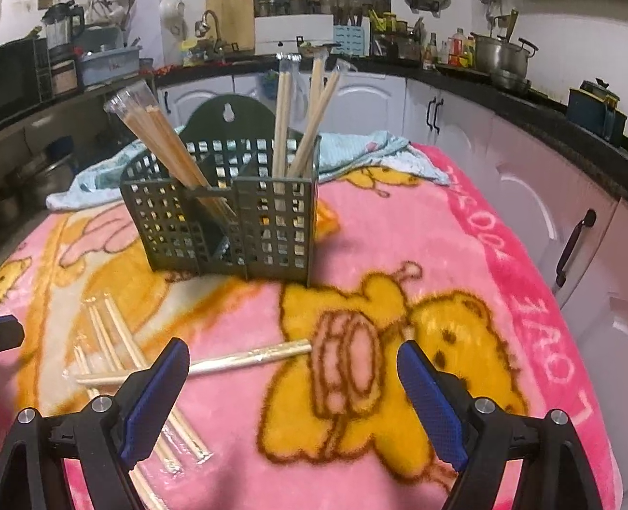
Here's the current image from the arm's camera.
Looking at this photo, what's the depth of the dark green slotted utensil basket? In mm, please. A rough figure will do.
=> 236 millimetres.
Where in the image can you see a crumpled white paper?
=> I don't see the crumpled white paper anywhere in the frame.
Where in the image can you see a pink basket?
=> I can't find the pink basket in this picture.
